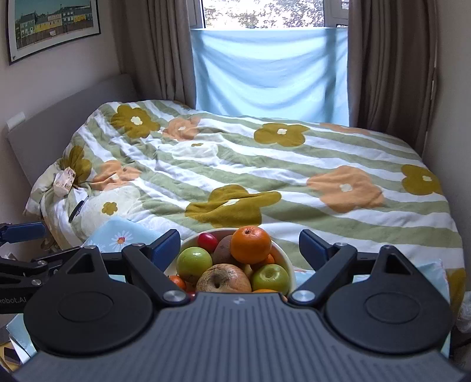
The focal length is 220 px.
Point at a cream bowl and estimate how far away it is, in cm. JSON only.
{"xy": [287, 259], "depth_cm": 29.6}
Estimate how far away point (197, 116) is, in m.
1.304
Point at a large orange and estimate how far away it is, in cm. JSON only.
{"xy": [250, 244], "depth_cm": 28.4}
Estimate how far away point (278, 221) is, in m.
0.632
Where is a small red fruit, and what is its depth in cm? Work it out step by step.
Pixel: (207, 240)
Edge pixels: (198, 236), (216, 247)
Size in pixels = √((216 − 198)² + (247 − 236)²) = 21 px
Actual size ≈ 3.3 cm
Depth = focal length × actual size / size in pixels = 220 × 3.3 / 21 = 34.6 cm
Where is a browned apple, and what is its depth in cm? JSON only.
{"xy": [223, 278], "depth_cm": 24.9}
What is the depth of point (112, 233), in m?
0.404
